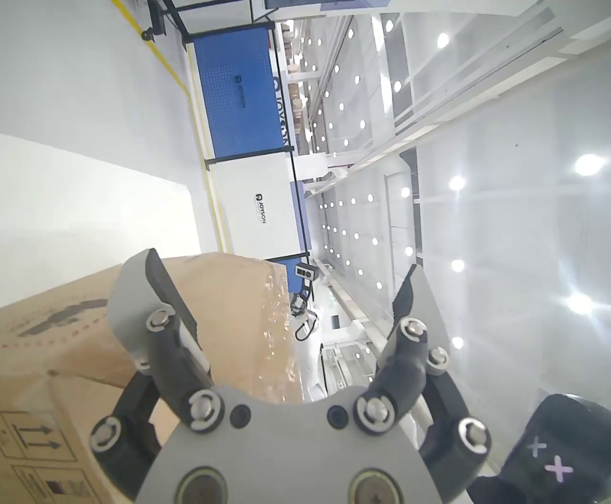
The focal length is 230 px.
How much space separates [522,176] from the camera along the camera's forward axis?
3.063m

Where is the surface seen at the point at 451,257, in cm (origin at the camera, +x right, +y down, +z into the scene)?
(296.4, 3.2, 414.1)

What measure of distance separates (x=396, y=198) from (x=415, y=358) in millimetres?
5736

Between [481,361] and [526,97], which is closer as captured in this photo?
[526,97]

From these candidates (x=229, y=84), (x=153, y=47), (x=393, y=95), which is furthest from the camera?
(x=393, y=95)

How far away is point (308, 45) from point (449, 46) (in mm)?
3562

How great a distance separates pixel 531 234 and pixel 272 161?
12.579 feet

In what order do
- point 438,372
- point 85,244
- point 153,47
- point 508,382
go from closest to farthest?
1. point 438,372
2. point 85,244
3. point 153,47
4. point 508,382

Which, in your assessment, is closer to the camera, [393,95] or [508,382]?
[508,382]

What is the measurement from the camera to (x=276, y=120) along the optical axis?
2803 millimetres

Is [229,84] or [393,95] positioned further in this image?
[393,95]

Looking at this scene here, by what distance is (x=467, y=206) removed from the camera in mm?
3775

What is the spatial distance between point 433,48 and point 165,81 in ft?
13.633

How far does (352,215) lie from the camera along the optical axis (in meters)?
6.741

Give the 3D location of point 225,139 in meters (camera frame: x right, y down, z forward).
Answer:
(-0.847, -1.474, 2.844)

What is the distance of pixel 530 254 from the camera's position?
10.267 ft

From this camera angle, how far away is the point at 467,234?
3.840m

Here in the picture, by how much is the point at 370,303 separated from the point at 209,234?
532.0cm

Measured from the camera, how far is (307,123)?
6411 millimetres

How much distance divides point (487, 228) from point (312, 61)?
5567mm

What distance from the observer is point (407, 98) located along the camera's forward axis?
4298 millimetres

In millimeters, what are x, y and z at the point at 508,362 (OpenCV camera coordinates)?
(3462, 1705, 3398)

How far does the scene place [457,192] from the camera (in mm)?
3893
